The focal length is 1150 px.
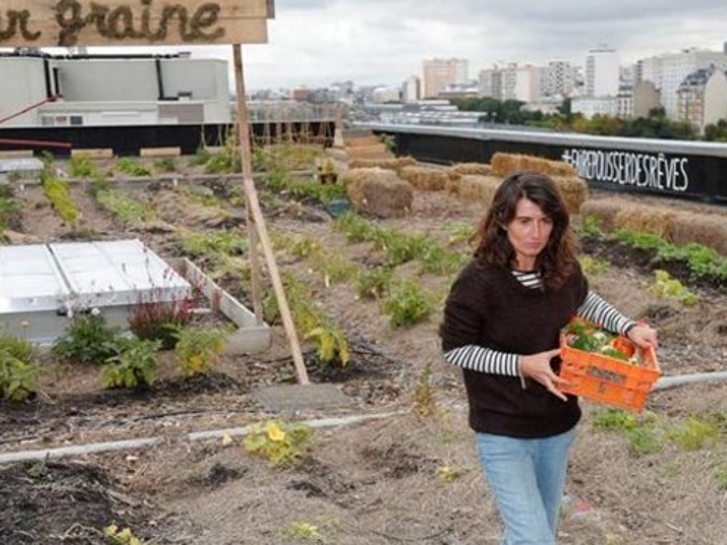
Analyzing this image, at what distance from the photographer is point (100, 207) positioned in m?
18.8

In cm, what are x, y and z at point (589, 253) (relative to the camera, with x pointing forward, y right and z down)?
(1196, 237, -20)

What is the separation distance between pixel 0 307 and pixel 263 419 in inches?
97.3

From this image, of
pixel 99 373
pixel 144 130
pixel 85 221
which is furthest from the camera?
pixel 144 130

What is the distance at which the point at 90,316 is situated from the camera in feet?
27.0

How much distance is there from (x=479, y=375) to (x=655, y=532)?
6.19 ft

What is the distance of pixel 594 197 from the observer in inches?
683

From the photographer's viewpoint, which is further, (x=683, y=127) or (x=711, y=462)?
(x=683, y=127)

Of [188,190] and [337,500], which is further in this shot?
[188,190]

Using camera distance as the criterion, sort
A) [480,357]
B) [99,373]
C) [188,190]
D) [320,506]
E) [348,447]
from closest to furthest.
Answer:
[480,357] → [320,506] → [348,447] → [99,373] → [188,190]

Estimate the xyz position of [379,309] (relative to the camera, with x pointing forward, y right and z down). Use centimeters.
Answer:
(990, 14, 32)

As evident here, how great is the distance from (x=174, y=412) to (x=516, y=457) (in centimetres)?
402

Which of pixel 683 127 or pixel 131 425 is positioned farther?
pixel 683 127

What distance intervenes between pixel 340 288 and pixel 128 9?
4192 mm

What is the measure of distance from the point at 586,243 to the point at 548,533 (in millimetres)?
9235

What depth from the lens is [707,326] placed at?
336 inches

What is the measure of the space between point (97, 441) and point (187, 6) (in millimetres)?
3031

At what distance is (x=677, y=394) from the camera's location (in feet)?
22.7

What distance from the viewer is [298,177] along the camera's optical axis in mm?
20966

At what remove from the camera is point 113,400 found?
736 cm

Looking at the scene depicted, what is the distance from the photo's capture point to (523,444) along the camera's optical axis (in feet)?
11.4

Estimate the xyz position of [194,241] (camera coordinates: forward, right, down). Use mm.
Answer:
(13435, -1941, -351)

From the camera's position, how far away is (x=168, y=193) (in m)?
20.4
